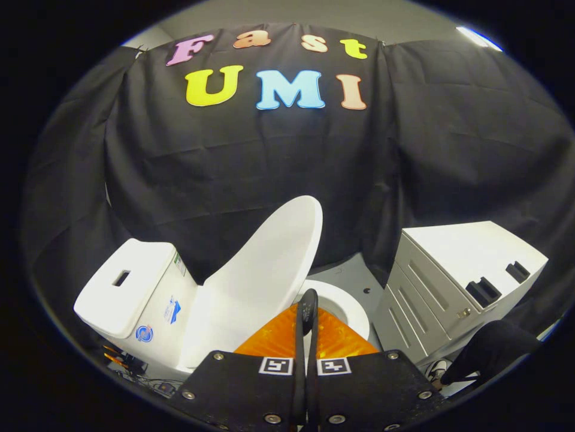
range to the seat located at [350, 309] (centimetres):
41
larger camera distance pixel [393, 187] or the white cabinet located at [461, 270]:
pixel [393, 187]
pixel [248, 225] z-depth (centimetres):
103
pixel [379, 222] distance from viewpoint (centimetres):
116
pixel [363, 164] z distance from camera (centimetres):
106
